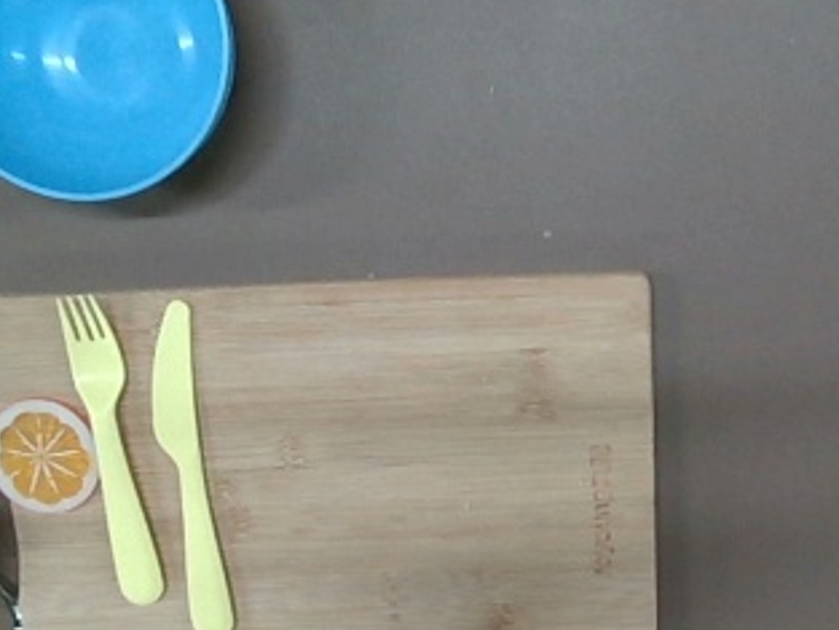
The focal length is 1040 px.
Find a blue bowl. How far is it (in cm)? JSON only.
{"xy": [71, 22], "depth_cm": 47.2}
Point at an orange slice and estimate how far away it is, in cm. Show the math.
Position in the image: (41, 465)
Opposite edges: (41, 400), (41, 510)
Span in pixels = 510 - 400 = 110 px
Real span ~ 5.6 cm
Distance from the camera = focal length * real span / span in pixels = 1040 * 5.6 / 110 = 52.9 cm
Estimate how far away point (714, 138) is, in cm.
49.9
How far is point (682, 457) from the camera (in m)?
0.53
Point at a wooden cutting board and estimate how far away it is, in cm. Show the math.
Position in the image: (430, 446)
Opposite edges: (14, 518), (652, 500)
Span in pixels = sqrt((652 - 14)**2 + (518 - 500)**2) = 638 px
Real span ~ 32.2 cm
Distance from the camera = focal length * real span / span in pixels = 1040 * 32.2 / 638 = 52.5 cm
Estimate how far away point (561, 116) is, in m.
0.50
